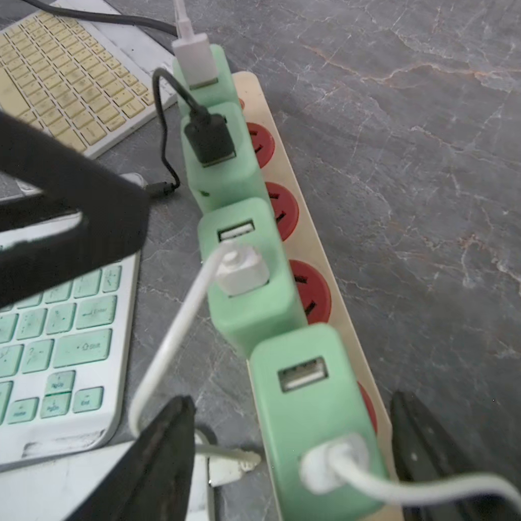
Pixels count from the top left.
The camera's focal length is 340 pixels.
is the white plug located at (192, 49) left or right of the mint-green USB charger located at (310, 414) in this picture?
Left
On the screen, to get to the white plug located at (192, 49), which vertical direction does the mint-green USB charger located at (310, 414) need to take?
Up
